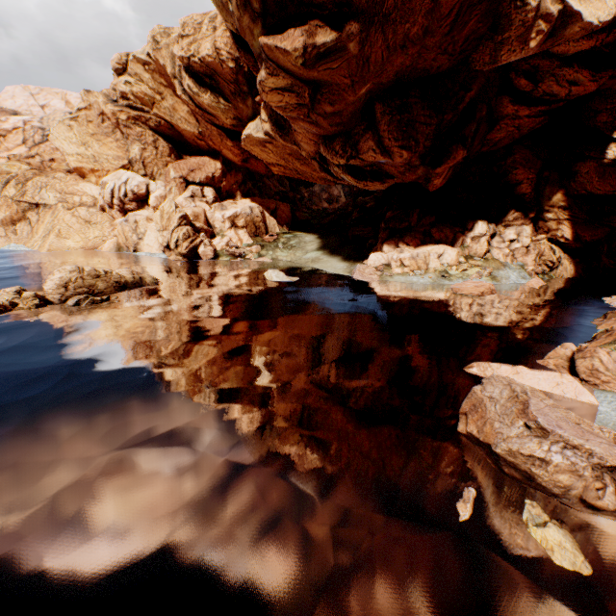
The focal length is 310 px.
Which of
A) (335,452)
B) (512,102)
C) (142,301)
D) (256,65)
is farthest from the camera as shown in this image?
(256,65)

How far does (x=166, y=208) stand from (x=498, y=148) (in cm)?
4604

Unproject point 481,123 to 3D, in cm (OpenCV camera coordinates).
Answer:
(1735, -1841, 3077)

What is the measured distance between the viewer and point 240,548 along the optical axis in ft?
22.7

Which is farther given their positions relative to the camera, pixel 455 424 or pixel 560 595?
pixel 455 424

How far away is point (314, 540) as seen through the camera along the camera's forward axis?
712 centimetres

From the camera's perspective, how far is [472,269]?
3650cm

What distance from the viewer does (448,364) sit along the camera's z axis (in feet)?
51.4

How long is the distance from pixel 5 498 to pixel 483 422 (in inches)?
532

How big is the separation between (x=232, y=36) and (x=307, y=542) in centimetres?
3994

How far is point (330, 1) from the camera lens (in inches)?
802

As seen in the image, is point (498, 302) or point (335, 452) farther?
point (498, 302)

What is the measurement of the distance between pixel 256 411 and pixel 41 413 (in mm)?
7771

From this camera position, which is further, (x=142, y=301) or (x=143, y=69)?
(x=143, y=69)

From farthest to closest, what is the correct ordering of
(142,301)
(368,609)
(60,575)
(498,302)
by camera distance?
(498,302), (142,301), (60,575), (368,609)

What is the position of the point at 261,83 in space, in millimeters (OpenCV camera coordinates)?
(-4028, -19394, 26578)

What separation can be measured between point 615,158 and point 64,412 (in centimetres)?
5344

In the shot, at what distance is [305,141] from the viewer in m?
35.9

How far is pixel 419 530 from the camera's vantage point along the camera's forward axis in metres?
7.39

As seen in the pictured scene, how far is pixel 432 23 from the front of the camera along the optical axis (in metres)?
21.3

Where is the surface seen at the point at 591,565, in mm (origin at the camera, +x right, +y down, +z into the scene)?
(6180, 5613, 6715)

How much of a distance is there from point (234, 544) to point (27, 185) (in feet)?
252

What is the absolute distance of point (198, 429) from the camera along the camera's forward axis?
34.7 ft
